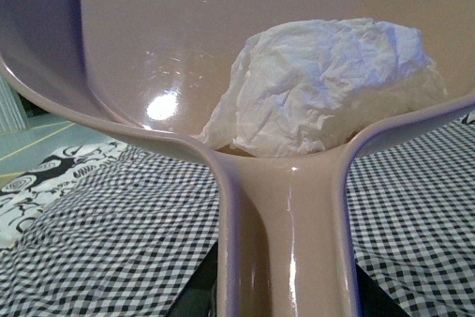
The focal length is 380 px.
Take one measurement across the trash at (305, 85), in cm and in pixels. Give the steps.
True span ≈ 8.0 cm
Edge pixels: (203, 130), (419, 37)
Span in pixels = √((419 - 203)² + (130 - 37)²) = 235 px
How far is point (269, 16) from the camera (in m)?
0.178
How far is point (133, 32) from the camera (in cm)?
19.1
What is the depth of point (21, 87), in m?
0.125
